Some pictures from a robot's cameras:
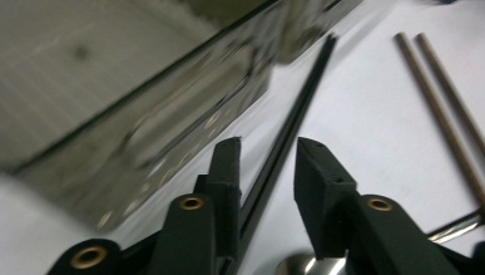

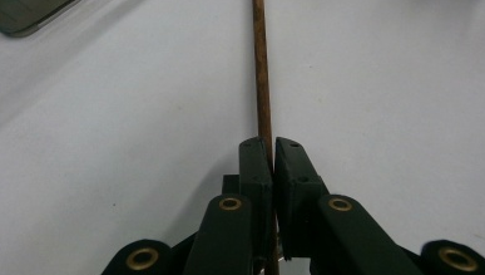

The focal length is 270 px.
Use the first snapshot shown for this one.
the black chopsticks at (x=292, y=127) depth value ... 19 centimetres
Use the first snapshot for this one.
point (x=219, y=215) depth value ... 7 centimetres
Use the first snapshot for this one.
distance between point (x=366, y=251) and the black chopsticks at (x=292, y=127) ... 13 centimetres
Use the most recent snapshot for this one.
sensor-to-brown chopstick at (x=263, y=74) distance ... 14 centimetres
